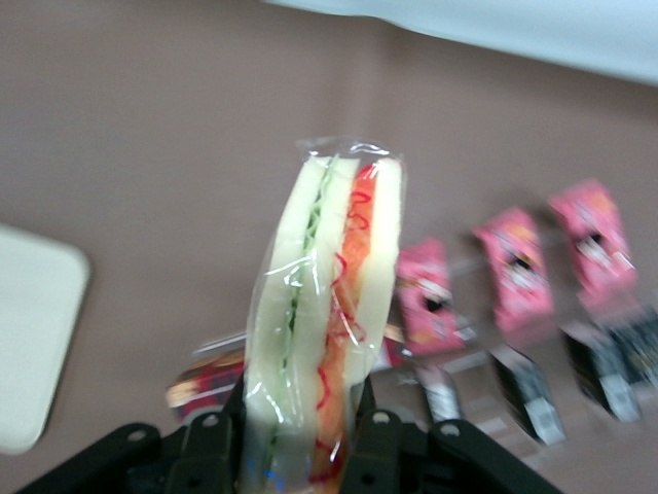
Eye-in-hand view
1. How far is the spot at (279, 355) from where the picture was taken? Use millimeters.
126 mm
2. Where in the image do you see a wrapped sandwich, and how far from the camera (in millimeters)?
(324, 319), 133 mm
